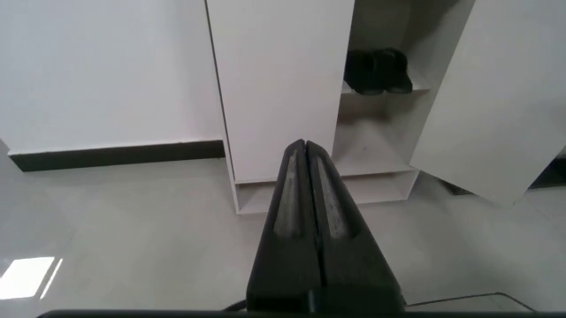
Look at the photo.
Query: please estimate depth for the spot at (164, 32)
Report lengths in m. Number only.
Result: 0.745
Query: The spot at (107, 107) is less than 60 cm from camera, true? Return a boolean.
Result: False
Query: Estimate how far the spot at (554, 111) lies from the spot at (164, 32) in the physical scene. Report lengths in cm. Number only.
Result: 92.1
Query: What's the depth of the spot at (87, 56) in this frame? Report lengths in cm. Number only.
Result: 76.3
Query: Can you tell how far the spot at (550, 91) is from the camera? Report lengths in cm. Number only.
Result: 57.8
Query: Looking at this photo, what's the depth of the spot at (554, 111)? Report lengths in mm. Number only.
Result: 589
